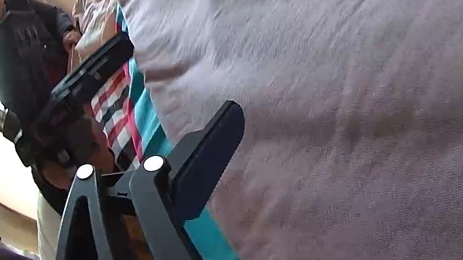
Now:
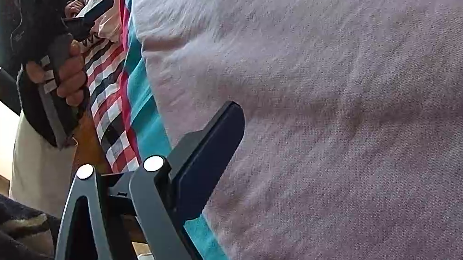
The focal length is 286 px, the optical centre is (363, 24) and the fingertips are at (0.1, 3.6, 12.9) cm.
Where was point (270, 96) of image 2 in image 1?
[271, 118]
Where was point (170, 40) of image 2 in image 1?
[171, 68]
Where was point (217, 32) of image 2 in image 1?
[215, 58]
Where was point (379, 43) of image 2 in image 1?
[367, 59]
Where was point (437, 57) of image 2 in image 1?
[424, 67]
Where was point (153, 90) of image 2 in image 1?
[160, 120]
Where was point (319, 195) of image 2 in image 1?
[326, 207]
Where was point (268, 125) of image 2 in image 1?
[272, 146]
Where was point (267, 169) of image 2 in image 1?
[276, 187]
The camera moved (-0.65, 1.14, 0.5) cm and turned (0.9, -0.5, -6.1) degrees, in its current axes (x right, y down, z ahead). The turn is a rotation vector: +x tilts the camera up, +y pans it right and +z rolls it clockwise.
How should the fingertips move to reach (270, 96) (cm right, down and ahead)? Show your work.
Same point in image 1: (271, 118)
Lens distortion: too large to triangulate
Depth ≈ 15.3 cm
Right of the camera ≈ -5.3 cm
Down from the camera ≈ 4.1 cm
Offset = (right, down, depth) - fingertips = (-5.3, 4.1, 15.3) - (0.1, 3.6, 12.9) = (-5.4, 0.5, 2.4) cm
Between the fingers? no
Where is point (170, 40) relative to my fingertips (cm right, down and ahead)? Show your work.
Same point in image 1: (171, 68)
Lens distortion: too large to triangulate
Depth ≈ 20.0 cm
Right of the camera ≈ -16.2 cm
Down from the camera ≈ 1.3 cm
Offset = (right, down, depth) - fingertips = (-16.2, 1.3, 20.0) - (0.1, 3.6, 12.9) = (-16.3, -2.3, 7.1) cm
Between the fingers? no
